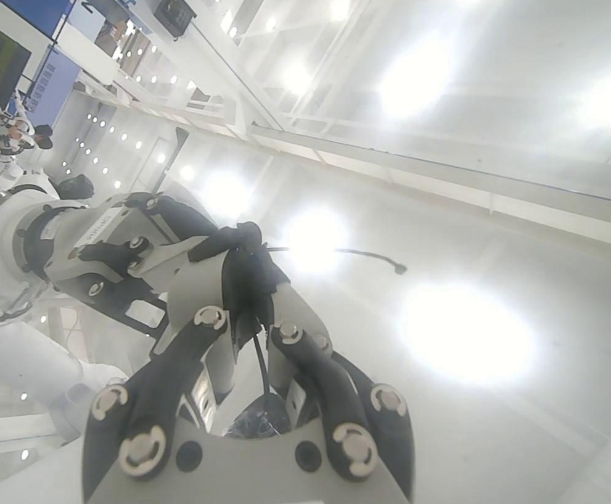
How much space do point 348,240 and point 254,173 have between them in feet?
8.918

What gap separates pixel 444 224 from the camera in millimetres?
4873

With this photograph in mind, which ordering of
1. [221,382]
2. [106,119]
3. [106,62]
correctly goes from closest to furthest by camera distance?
[221,382] → [106,62] → [106,119]

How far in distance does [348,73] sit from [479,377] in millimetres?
5735

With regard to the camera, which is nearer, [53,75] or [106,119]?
[53,75]

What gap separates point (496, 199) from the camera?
14.448 ft

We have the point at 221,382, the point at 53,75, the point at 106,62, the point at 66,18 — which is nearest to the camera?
the point at 221,382

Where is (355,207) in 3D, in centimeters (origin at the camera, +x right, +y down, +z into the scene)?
(85.4, -82.7, 551.4)

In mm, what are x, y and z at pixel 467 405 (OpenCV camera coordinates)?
(2202, 2188, 4337)

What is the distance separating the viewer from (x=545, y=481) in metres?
3.846

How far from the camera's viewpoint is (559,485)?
3.793 meters

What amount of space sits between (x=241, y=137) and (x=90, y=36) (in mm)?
3298

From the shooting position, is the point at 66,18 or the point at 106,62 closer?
the point at 66,18

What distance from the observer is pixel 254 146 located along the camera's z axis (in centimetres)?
650.6

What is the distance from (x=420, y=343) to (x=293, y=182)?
3938 mm

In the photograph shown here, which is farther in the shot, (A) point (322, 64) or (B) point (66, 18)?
(A) point (322, 64)

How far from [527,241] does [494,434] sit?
2.644 metres

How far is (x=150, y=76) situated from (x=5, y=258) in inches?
307.39

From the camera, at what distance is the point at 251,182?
20.529ft

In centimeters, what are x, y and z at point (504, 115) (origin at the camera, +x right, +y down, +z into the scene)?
(267.5, -190.4, 453.4)

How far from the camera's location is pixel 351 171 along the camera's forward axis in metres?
5.704

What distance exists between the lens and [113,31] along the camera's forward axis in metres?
4.856

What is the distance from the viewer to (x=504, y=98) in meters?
4.540
